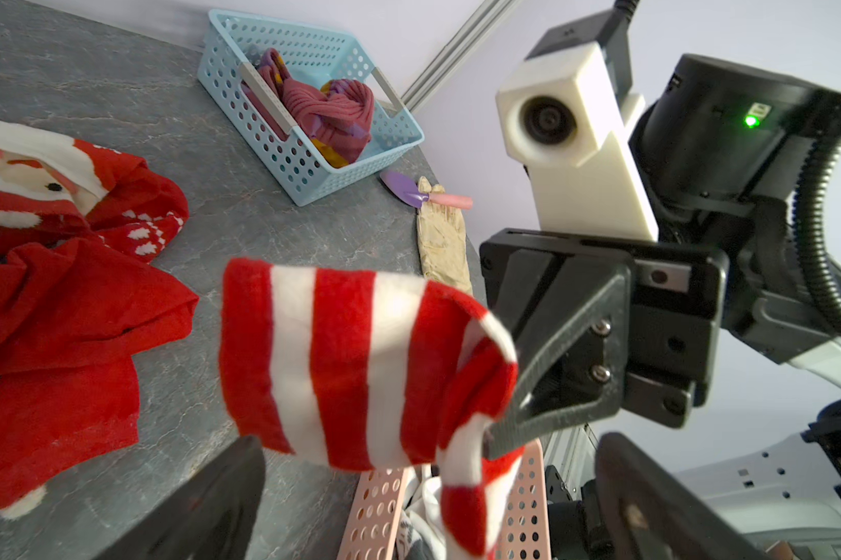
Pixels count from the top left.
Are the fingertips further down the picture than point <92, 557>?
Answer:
no
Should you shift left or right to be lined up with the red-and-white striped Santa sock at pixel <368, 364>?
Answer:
left
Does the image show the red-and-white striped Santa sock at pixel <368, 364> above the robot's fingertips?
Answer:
yes
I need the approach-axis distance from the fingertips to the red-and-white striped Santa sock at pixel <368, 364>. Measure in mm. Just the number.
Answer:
14
